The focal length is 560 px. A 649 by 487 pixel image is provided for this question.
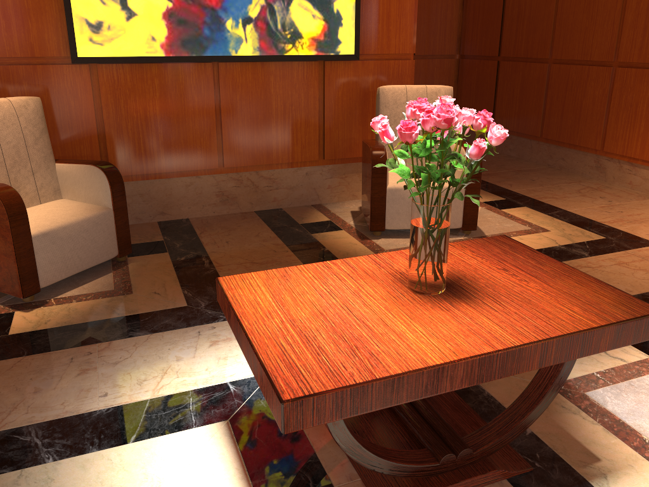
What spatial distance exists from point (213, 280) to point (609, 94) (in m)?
4.06

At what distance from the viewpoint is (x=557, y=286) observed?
178 cm

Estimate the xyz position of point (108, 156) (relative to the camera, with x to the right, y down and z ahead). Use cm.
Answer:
(-148, -44, 384)

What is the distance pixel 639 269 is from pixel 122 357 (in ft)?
9.40

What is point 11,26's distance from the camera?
3423 mm

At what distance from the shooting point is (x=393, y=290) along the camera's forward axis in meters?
1.76

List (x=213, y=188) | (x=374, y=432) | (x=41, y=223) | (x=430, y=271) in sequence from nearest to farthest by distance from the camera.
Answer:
(x=430, y=271) < (x=374, y=432) < (x=41, y=223) < (x=213, y=188)

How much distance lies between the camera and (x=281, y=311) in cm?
162

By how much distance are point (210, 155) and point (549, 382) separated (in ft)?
9.74

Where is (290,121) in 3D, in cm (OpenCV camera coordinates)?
(-26, -75, 425)

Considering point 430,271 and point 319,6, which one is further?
point 319,6

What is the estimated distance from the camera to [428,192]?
1616mm

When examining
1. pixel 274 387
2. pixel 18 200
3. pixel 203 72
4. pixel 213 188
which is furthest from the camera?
pixel 213 188

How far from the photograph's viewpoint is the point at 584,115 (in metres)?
5.38

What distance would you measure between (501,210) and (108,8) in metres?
3.16

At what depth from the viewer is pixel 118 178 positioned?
3252 mm

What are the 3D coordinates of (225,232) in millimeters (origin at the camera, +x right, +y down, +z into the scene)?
(-686, 79, 3907)

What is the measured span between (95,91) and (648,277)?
359 centimetres

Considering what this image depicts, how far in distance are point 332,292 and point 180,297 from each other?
1.42 meters

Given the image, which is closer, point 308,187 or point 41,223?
point 41,223

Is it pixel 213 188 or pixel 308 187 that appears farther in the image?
pixel 308 187

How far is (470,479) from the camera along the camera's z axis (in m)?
1.66

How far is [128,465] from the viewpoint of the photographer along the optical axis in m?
1.77
